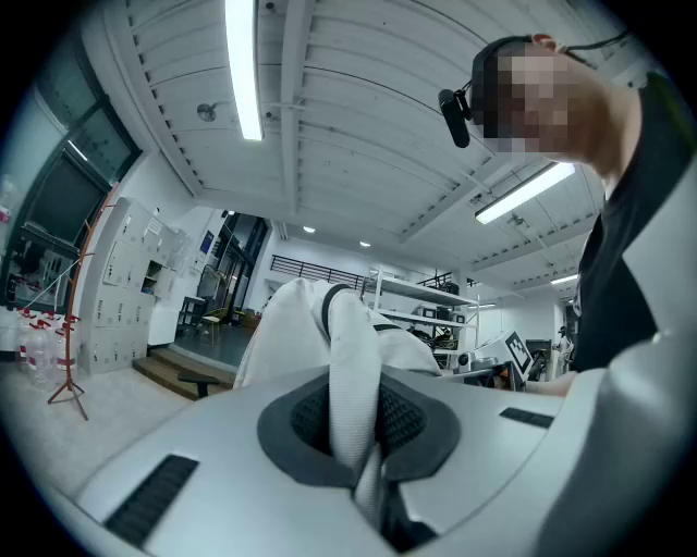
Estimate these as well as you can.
| nearer of the spot at x=476, y=264 and the spot at x=251, y=285 | the spot at x=476, y=264 |
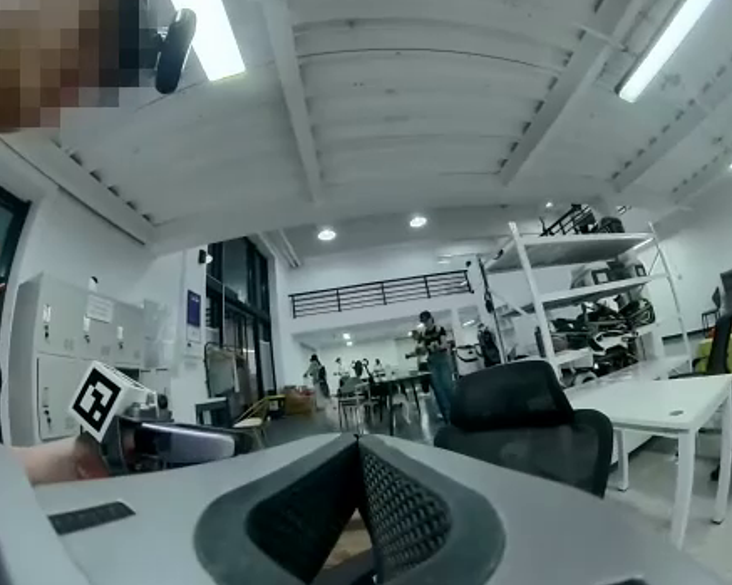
| nearer of the spot at x=191, y=351 and the spot at x=210, y=123 | the spot at x=210, y=123 |
